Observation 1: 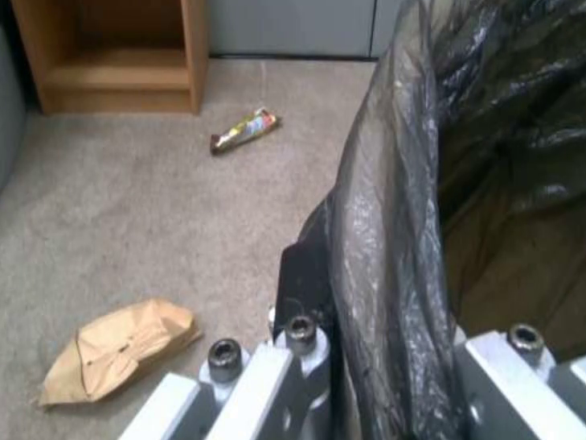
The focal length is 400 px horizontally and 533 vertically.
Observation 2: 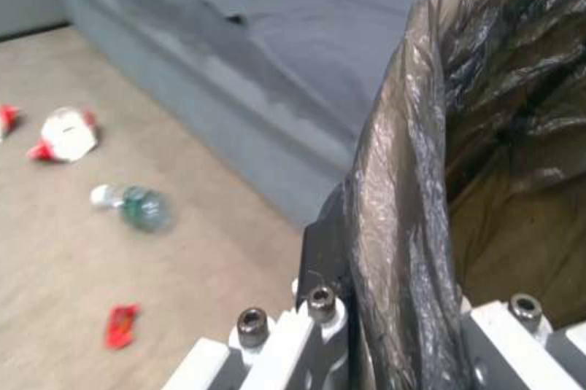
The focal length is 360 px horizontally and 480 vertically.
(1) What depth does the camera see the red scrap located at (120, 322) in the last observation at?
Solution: The red scrap located at (120, 322) in the last observation is at a depth of 57.1 centimetres.
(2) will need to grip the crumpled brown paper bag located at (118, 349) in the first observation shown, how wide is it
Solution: The crumpled brown paper bag located at (118, 349) in the first observation shown is approximately 9.2 centimetres in width.
